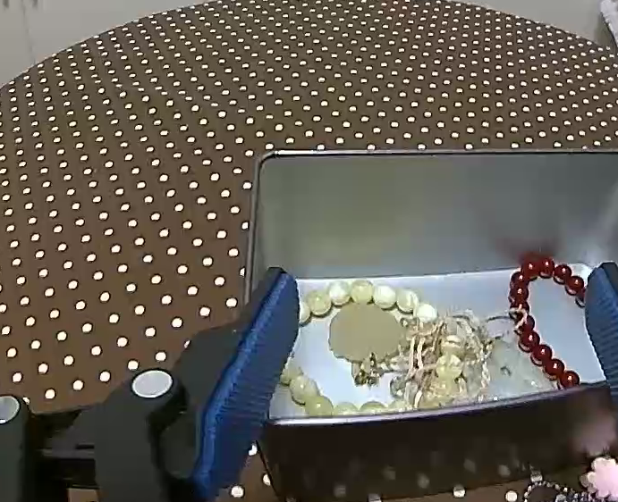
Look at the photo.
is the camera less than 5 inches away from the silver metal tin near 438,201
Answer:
No.
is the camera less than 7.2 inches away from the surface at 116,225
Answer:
No.
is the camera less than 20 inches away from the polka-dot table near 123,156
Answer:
Yes.
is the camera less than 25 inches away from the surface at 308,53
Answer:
Yes.
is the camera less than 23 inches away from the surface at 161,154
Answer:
Yes.
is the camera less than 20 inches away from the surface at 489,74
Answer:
Yes.
